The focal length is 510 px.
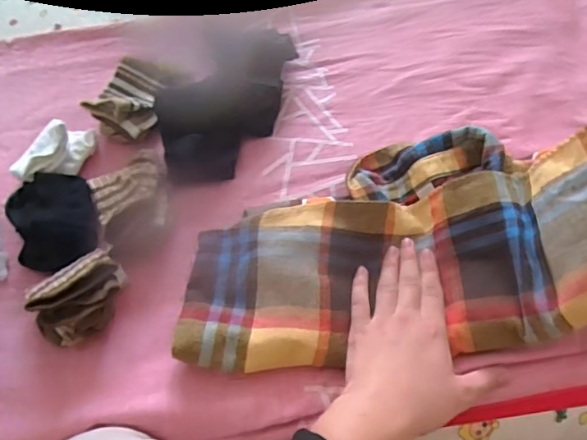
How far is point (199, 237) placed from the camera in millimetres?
528

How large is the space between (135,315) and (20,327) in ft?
0.380

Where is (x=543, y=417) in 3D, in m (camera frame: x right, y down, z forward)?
(0.236, 0.186, 0.482)

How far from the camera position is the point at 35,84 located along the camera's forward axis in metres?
0.676

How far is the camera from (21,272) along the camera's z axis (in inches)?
21.14

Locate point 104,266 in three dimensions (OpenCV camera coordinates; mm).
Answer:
(-175, 43, 473)

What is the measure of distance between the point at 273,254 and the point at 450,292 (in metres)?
0.173

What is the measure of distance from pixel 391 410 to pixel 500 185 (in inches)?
9.22

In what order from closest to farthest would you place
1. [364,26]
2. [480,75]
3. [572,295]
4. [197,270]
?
[572,295]
[197,270]
[480,75]
[364,26]

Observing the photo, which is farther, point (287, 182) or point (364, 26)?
point (364, 26)

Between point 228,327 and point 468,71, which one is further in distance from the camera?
point 468,71

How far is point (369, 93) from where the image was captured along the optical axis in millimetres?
649

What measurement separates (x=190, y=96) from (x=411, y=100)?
0.892 ft

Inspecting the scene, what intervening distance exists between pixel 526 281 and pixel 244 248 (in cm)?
26.0

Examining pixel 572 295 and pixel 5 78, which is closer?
pixel 572 295

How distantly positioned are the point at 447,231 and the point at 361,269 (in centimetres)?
9.2

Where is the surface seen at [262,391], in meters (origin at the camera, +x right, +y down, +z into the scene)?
(-0.028, 0.154, 0.459)

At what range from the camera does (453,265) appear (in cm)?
49.6

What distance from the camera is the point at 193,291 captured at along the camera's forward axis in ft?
1.648

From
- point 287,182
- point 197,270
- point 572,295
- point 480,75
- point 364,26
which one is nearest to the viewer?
point 572,295

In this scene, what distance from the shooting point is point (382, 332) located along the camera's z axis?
45.1 centimetres

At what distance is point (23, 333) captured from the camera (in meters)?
0.498

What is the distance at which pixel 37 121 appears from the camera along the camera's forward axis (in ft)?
2.130
